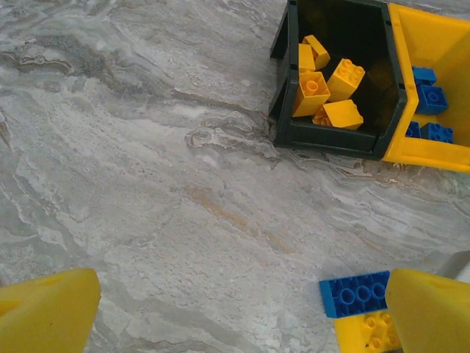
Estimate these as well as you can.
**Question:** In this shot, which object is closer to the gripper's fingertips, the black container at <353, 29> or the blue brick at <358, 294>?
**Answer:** the blue brick

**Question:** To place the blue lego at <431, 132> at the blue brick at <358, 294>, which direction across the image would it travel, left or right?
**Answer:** left

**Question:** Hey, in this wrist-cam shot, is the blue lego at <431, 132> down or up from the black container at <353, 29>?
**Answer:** down

